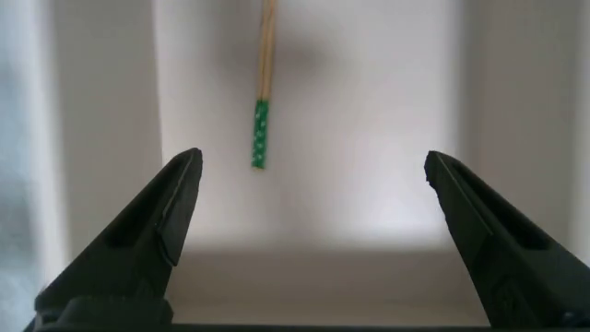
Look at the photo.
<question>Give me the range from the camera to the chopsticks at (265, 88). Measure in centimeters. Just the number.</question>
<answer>31.4</answer>
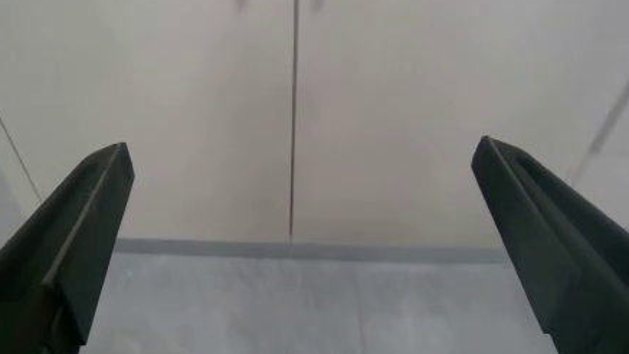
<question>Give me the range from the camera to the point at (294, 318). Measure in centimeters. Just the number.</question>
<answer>80.4</answer>
